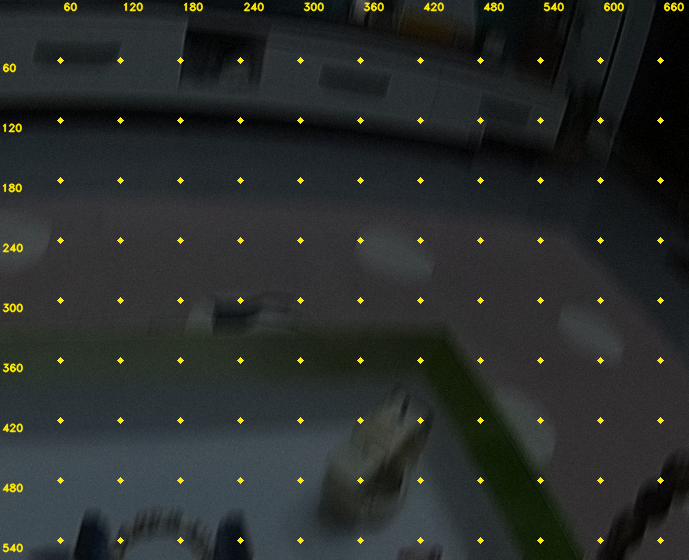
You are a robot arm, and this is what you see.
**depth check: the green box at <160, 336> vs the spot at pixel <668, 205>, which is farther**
the spot at pixel <668, 205>

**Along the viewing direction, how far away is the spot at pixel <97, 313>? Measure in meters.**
0.392 metres

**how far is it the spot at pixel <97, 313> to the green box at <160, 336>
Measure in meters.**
0.135 metres

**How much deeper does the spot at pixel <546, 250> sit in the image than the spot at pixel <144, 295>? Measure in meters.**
0.253 metres

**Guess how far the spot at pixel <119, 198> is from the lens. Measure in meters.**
0.501 metres

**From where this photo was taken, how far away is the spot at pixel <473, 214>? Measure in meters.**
1.937 metres

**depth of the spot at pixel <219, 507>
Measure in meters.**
0.291 metres

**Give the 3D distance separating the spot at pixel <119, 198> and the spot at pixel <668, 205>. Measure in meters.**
2.718 metres

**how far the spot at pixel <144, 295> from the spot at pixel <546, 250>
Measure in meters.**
0.440 metres

